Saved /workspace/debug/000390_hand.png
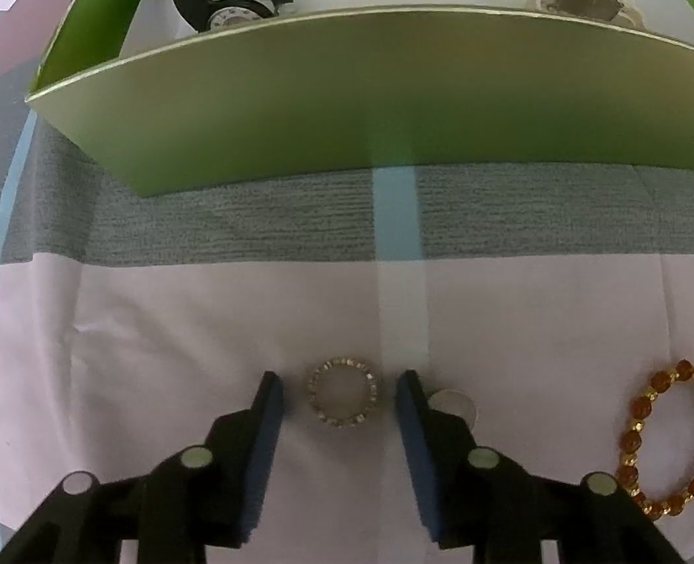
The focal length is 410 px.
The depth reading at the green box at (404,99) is 3.9 inches.
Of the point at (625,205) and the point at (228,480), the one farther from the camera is the point at (625,205).
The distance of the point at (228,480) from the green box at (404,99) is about 3.9 inches.
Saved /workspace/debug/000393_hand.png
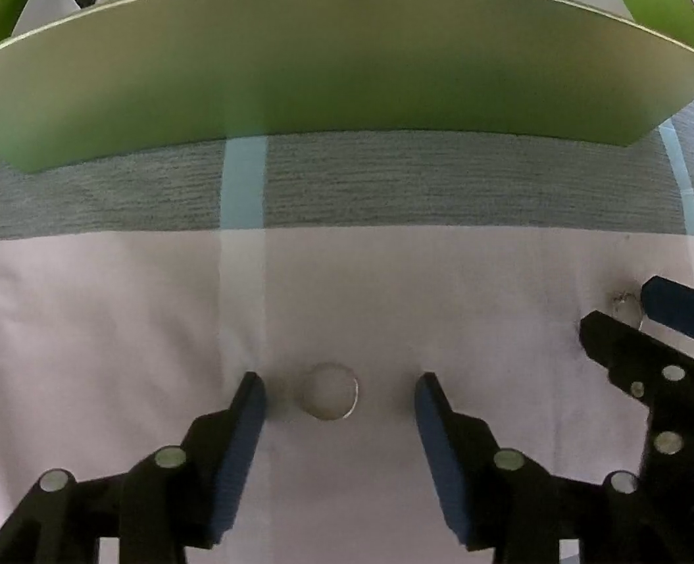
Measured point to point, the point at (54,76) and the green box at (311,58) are 2.8 inches apart.
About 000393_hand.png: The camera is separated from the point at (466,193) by 5.2 inches.
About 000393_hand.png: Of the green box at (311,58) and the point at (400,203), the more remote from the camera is the point at (400,203).
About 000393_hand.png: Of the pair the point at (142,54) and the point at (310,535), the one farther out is the point at (310,535).
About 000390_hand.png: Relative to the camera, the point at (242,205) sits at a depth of 5.4 inches.
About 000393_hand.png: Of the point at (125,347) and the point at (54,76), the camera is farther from the point at (125,347).
